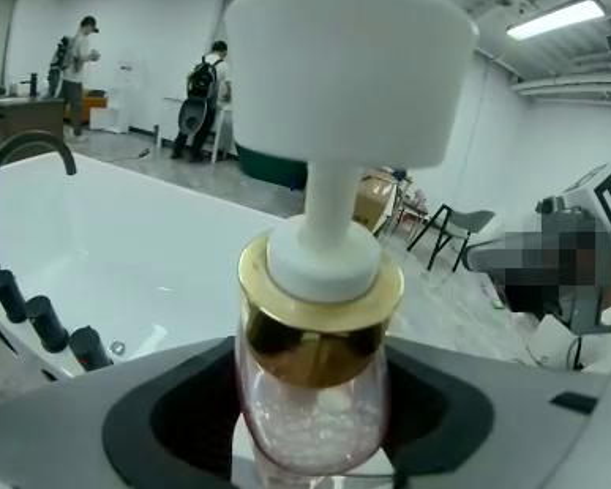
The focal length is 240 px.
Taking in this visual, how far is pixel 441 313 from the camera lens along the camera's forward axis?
1739 millimetres

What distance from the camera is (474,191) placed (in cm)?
324.2

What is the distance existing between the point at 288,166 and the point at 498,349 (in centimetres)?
283.8

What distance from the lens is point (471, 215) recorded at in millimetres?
1943

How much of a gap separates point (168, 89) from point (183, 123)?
108.0 cm

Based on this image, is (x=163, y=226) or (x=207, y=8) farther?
(x=207, y=8)

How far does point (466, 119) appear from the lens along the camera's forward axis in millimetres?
2813

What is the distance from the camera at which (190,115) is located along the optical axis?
2450mm

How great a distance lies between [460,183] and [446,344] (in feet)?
9.016

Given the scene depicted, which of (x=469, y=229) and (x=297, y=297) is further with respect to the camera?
(x=469, y=229)

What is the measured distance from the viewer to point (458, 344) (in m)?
1.496

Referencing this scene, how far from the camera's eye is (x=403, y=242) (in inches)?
105.93

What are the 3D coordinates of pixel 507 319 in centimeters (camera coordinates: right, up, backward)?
(200.9, -78.5, -196.5)

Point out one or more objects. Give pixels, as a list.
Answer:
- clear pink pump bottle (311, 401)

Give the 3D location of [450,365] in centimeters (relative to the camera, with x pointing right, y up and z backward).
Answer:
(5.1, -4.3, -7.4)

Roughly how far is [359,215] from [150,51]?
3887mm

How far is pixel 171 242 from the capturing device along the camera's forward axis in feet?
2.929

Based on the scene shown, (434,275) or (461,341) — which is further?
(434,275)
